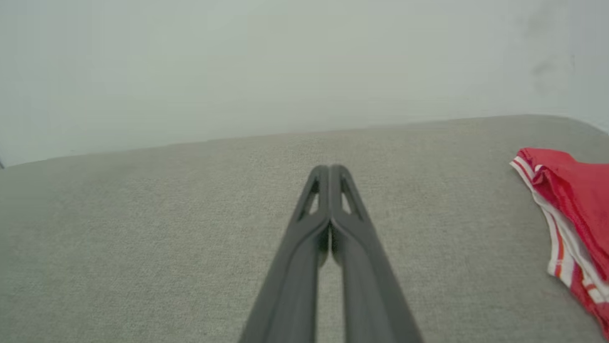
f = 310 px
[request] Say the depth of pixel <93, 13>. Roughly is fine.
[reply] Estimated at 64 centimeters.
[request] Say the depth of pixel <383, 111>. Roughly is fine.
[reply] Estimated at 65 centimeters.
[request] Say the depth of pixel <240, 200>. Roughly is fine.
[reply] Estimated at 34 centimeters.
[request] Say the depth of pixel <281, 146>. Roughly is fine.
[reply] Estimated at 46 centimeters.
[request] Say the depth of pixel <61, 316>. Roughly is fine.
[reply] Estimated at 26 centimeters.
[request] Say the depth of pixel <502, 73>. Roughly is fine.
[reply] Estimated at 57 centimeters.
